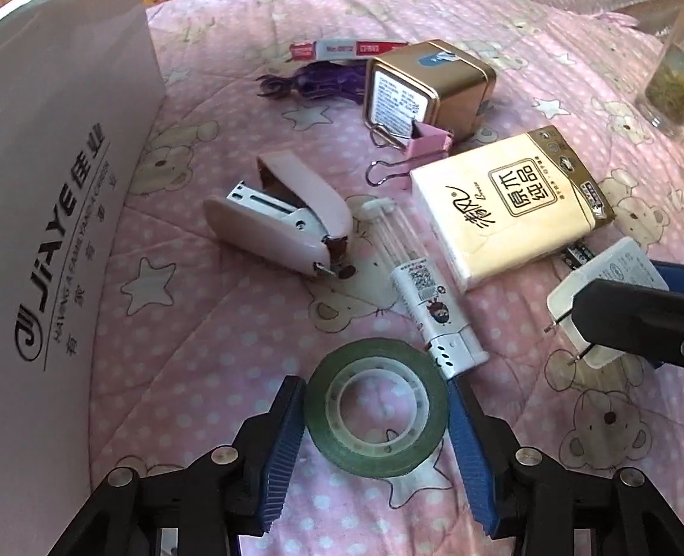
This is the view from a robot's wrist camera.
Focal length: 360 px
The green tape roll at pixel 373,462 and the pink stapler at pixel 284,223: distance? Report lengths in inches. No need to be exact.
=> 4
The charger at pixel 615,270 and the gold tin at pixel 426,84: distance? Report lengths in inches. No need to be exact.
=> 4
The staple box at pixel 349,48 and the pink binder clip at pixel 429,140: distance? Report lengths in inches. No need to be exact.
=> 4
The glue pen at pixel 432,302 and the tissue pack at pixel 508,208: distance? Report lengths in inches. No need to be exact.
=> 2
